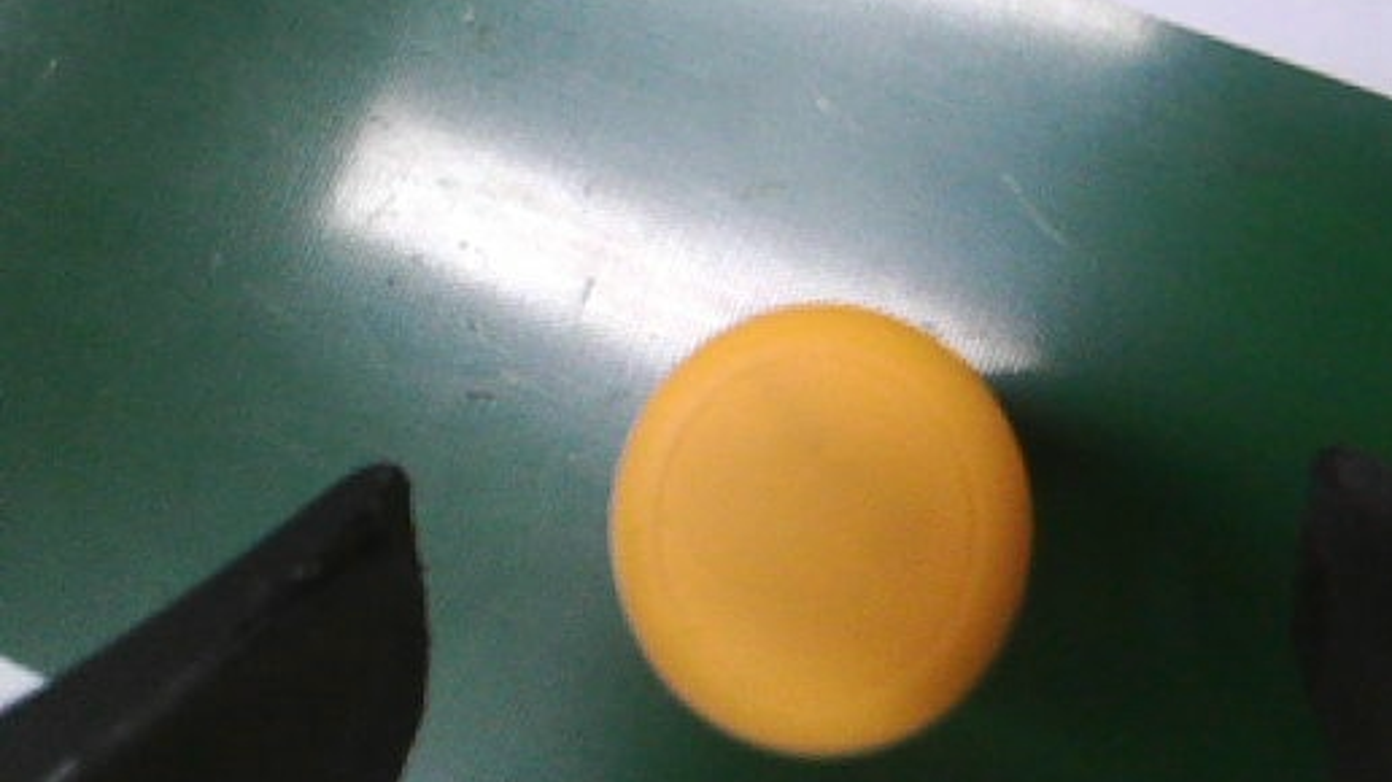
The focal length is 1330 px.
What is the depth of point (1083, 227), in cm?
19.4
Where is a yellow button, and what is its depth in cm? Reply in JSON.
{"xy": [824, 497], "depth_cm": 11.9}
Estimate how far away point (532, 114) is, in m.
0.203
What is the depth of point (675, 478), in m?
0.121
